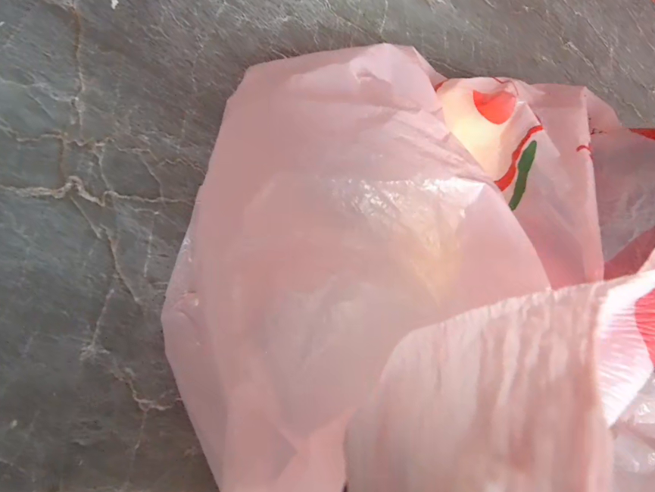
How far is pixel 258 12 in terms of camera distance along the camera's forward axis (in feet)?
0.781

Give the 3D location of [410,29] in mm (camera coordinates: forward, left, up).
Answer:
(286, -49, 119)

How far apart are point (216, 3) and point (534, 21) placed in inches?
9.69

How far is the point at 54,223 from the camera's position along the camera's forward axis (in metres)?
0.186

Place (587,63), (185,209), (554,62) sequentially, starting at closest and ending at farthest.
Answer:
(185,209)
(554,62)
(587,63)

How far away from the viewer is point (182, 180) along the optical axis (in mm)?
209

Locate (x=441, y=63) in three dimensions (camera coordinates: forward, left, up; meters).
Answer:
(0.294, -0.069, 0.104)

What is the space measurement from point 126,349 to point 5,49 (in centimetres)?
10.7

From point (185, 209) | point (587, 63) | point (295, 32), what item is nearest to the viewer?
point (185, 209)

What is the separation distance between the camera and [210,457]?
0.196 metres

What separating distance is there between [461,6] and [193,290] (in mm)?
240

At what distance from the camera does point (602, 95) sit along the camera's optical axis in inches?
15.06

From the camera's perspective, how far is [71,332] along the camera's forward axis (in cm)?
18.5

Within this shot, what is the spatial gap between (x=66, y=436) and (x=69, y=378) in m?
0.016

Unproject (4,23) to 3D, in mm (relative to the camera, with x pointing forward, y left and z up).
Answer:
(187, 113, 75)

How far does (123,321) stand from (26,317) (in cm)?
2.8

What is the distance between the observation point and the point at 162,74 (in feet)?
0.695

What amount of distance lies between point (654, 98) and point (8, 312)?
491 mm

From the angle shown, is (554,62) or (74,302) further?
(554,62)

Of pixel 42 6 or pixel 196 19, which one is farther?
pixel 196 19

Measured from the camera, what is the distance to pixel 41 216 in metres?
0.185

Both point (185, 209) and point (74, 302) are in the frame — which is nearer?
point (74, 302)

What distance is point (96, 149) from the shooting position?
19.6 centimetres
